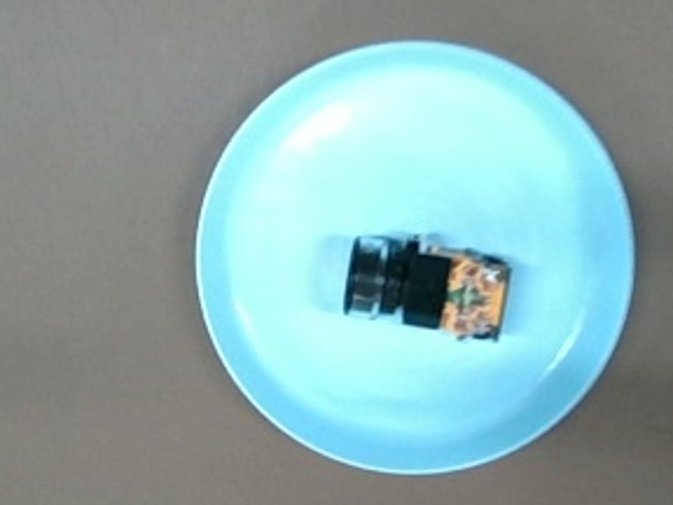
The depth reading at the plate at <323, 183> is 394 mm.
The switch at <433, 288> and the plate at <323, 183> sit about 67 mm from each other.
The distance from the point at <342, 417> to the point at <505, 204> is 120 mm.
